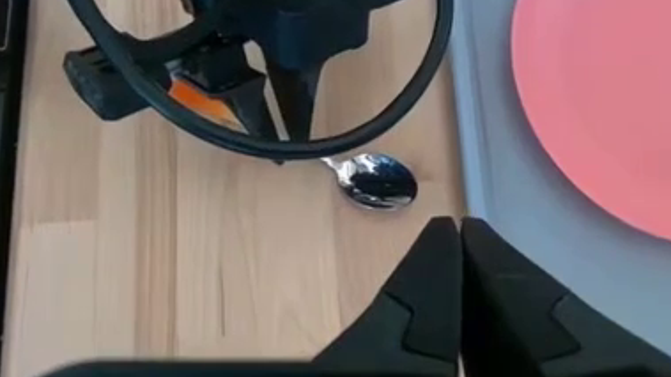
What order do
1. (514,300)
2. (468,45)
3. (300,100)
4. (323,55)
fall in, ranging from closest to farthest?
(514,300), (323,55), (300,100), (468,45)

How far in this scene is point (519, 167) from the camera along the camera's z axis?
1.176 feet

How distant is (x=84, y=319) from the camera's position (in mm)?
351

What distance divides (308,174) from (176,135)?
0.09 meters

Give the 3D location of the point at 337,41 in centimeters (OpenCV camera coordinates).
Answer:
(0.1, -6.6, 25.5)

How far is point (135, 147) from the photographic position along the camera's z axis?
37.2 cm

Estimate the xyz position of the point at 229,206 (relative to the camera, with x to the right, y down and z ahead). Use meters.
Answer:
(-0.064, 0.010, 0.362)

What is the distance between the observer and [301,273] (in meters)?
0.35

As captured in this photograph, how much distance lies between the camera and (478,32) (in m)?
0.38

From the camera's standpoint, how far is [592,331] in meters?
0.06

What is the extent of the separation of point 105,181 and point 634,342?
13.88 inches

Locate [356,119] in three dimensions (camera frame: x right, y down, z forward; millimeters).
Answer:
(15, -45, 370)

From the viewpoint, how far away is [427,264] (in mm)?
84

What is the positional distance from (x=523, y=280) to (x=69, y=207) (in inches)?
13.46

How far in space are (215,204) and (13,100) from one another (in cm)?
14.5

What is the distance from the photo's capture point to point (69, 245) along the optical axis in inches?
14.20

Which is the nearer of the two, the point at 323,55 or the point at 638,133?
the point at 323,55

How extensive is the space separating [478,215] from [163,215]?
19.1 centimetres

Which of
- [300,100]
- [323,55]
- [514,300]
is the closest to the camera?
[514,300]

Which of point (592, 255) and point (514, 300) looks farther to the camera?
point (592, 255)

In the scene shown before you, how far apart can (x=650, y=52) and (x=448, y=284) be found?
369mm

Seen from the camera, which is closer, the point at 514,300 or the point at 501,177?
the point at 514,300

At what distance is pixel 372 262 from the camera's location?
0.35 meters
